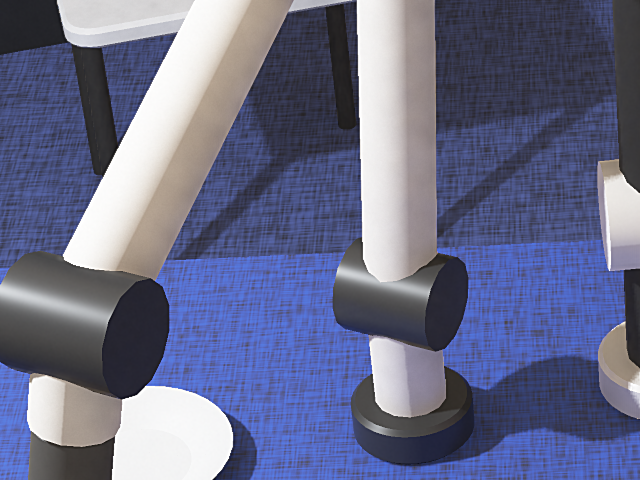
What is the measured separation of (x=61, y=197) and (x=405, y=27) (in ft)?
6.686

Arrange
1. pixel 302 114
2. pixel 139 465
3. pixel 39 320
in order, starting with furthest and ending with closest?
pixel 302 114 > pixel 139 465 > pixel 39 320

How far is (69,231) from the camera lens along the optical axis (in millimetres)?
3839

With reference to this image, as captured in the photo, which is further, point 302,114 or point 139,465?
point 302,114

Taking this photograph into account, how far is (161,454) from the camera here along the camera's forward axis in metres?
2.141

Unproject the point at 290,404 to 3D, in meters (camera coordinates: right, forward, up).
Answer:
(-0.025, 2.185, -0.137)

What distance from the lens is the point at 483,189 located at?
382.3 cm

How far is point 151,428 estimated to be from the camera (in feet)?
7.119

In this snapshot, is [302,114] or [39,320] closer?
[39,320]

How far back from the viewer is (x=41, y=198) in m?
3.921

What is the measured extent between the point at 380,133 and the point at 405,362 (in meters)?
0.201

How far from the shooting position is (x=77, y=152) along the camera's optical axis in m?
4.019

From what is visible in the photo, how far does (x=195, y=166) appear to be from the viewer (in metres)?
1.649

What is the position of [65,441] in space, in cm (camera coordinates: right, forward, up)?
(-15.7, 161.2, -12.4)

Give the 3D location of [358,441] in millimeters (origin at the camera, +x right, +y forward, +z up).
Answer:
(31, 2125, -163)

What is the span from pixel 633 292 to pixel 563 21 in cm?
216.0

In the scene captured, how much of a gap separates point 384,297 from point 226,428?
196 mm

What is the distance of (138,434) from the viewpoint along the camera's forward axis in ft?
7.104

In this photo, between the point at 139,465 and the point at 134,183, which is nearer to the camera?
the point at 134,183

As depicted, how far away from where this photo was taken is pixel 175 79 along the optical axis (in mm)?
1666

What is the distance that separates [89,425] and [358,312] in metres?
0.473

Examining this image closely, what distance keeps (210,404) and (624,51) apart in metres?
0.467

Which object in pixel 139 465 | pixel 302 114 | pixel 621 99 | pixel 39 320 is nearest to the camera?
pixel 39 320
